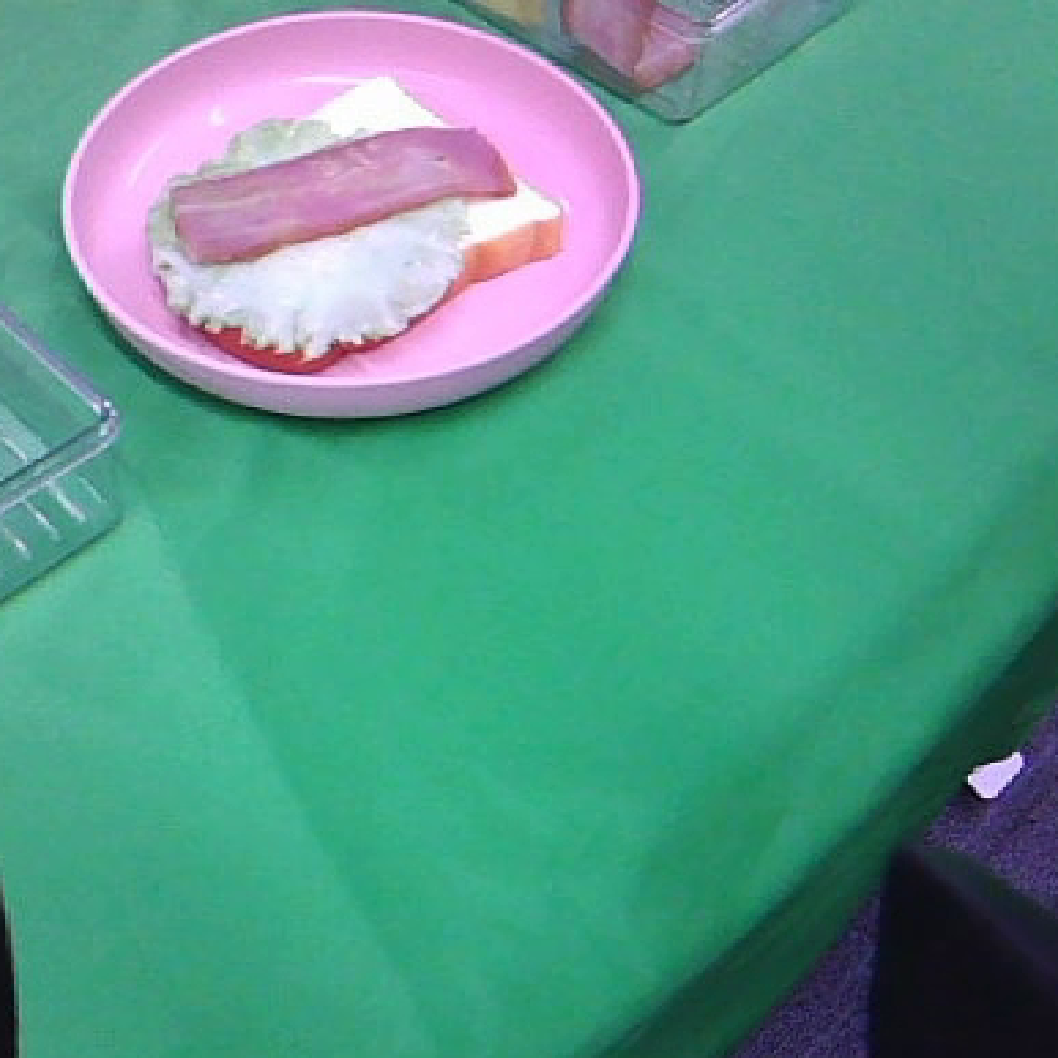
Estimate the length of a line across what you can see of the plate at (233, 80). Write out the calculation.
Physical span ≈ 20.7 cm
Opposite edges: (64, 214), (638, 214)
Span in pixels = 638 - 64 = 574 px
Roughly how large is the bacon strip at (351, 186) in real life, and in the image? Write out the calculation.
Physical span ≈ 12.5 cm
Opposite edges: (175, 230), (496, 150)
Span in pixels = sqrt((496 - 175)^2 + (230 - 150)^2) = 331 px
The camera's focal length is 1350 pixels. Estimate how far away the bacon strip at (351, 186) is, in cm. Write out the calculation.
Depth = focal length * physical span / span in pixels = 1350 * 12.5 / 331 = 51.0 cm
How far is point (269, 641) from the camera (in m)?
0.42
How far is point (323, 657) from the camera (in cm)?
41.7
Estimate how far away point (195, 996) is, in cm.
35.6
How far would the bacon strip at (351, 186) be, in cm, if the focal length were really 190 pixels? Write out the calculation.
Depth = focal length * physical span / span in pixels = 190 * 12.5 / 331 = 7.2 cm
